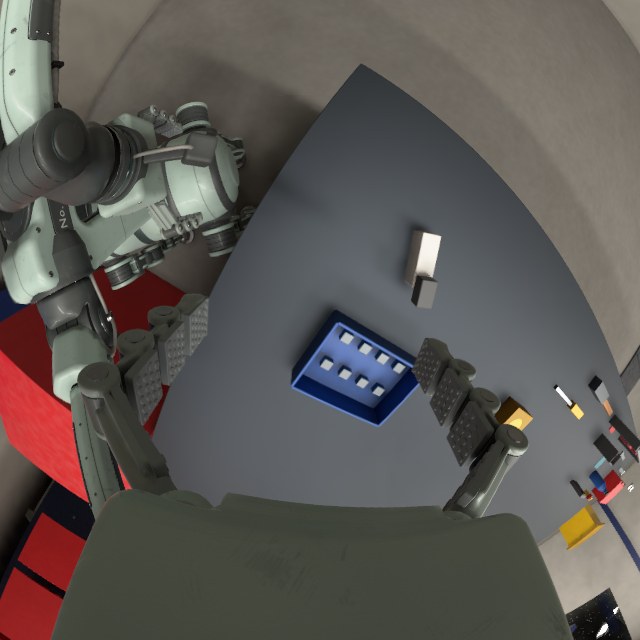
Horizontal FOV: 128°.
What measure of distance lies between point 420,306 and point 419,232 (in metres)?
0.130

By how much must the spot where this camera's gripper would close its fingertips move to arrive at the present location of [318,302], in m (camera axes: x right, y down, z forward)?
(-0.001, -0.042, 0.395)

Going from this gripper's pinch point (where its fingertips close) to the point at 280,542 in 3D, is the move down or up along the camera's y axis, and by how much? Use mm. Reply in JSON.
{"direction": "down", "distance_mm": 24}

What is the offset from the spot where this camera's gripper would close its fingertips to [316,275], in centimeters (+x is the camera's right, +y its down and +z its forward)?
(-0.5, -9.0, 37.4)

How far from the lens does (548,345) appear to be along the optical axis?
0.613m

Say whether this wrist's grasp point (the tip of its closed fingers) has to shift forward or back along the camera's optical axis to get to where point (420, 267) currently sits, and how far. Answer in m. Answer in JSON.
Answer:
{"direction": "forward", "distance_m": 0.322}

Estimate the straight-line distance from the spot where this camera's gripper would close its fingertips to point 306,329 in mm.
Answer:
418

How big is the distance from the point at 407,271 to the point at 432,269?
5.3 cm

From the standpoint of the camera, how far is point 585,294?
147.8 cm

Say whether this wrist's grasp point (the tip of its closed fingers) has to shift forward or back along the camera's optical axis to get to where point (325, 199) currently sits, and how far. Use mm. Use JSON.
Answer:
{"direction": "forward", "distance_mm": 319}

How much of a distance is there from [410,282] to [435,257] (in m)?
0.064

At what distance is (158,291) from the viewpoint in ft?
4.091

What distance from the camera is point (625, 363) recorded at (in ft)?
5.967

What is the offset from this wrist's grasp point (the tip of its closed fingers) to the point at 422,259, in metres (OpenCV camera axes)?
(0.178, -0.112, 0.316)

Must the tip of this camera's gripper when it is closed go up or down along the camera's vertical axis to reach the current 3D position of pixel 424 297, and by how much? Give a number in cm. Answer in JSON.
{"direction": "up", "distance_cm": 4.6}

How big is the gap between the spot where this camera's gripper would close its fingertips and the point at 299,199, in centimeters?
38.6

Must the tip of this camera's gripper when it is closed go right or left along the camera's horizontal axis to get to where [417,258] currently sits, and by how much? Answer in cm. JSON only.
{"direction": "right", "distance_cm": 17.0}

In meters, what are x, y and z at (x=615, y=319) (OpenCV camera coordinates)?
(2.631, -0.004, 1.583)

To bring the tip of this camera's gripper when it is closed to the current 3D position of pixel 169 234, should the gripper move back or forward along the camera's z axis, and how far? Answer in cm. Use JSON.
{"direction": "forward", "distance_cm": 12.1}

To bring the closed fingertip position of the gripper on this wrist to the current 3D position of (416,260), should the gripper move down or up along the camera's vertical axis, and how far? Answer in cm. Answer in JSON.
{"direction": "up", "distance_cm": 11.2}
